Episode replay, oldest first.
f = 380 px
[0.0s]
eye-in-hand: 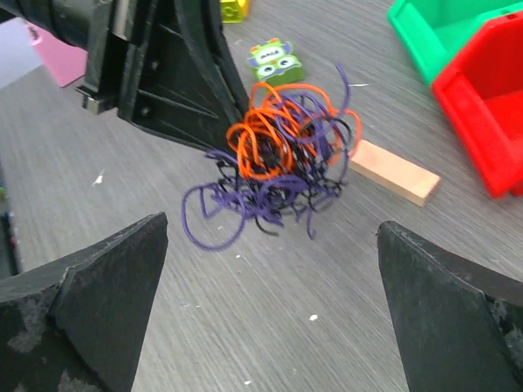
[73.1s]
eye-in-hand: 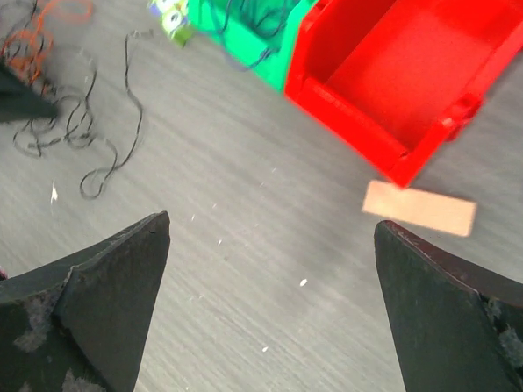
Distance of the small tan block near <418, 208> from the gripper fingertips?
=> approx. 0.162 metres
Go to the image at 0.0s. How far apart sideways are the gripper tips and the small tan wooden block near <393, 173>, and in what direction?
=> 0.096 metres to the right
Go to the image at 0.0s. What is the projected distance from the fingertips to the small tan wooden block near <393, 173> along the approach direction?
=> approx. 0.118 metres
